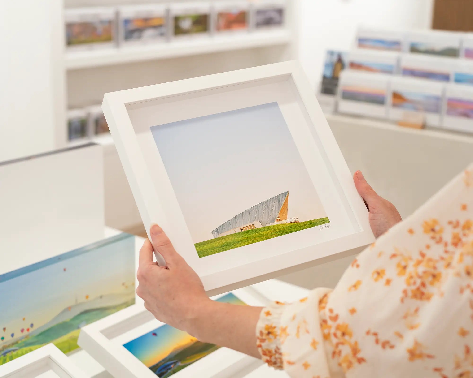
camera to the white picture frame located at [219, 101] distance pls 4.1 feet.
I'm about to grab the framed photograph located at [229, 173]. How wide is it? 1.1 feet.
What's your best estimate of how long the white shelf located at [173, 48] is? 2.6 feet.
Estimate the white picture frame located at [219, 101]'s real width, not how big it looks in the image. 1.2 feet.
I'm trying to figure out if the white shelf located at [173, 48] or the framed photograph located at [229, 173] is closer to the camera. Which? The framed photograph.
